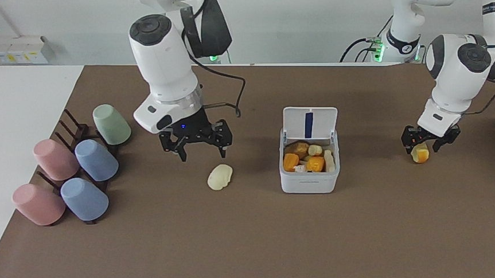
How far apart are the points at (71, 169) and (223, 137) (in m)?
0.463
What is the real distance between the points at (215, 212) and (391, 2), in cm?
88.4
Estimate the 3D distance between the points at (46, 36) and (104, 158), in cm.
138.1
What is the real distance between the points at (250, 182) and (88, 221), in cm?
41.3
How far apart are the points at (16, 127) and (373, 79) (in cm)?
112.4
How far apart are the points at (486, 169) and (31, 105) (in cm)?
139.6
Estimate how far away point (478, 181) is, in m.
0.983
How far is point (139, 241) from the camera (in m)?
0.867
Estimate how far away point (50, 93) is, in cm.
113.9
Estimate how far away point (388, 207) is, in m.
0.935
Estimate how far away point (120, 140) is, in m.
1.008
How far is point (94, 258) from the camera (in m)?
0.841
